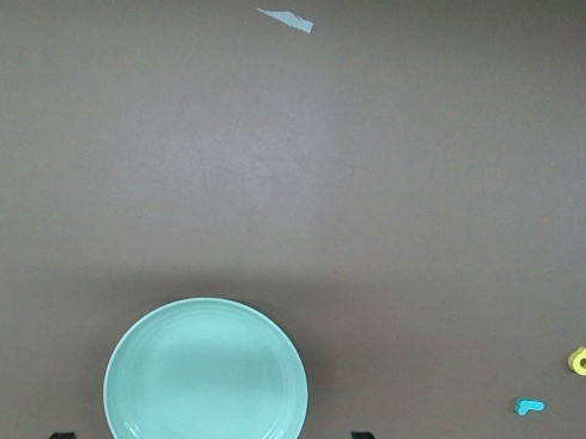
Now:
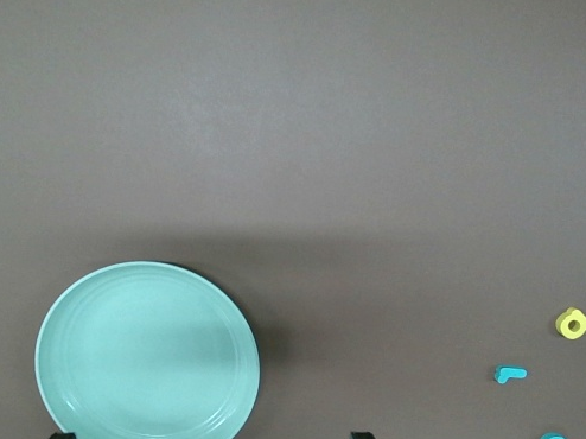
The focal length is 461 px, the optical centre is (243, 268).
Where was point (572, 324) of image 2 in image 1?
[583, 362]
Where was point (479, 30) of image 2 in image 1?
[499, 108]
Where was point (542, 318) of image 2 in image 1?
[556, 356]
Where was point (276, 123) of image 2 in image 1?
[327, 181]
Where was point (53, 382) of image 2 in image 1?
[117, 407]
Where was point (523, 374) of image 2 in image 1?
[541, 407]
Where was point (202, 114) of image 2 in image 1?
[262, 171]
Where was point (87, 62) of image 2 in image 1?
[165, 124]
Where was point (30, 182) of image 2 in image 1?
[107, 225]
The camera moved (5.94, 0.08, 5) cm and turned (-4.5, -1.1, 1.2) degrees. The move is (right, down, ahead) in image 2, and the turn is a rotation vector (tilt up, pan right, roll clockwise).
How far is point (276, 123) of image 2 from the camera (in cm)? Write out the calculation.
Match in image 1: (327, 181)
Lens distortion: small
With the camera's turn undone = (327, 181) rotated by (4.5, 1.1, -1.2) degrees = (336, 141)
Shift in x = 336 - 276 = 60 px
Pixels from centre = 336 - 243 = 93 px
Depth = (focal length * move right - pixels from centre * move ahead) / shift = (461 * 5.94 - 93 * 5) / 60 = (2738.34 - 465) / 60 = 2273.34 / 60 = 37.9 cm
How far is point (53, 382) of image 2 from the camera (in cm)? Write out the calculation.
Match in image 1: (117, 407)
Lens distortion: small
With the camera's turn undone = (117, 407) rotated by (4.5, 1.1, -1.2) degrees = (131, 370)
Shift in x = 131 - 53 = 78 px
Pixels from centre = 131 - 243 = -112 px
Depth = (focal length * move right - pixels from centre * move ahead) / shift = (461 * 5.94 - (-112) * 5) / 78 = (2738.34 - (-560)) / 78 = 3298.34 / 78 = 42.3 cm
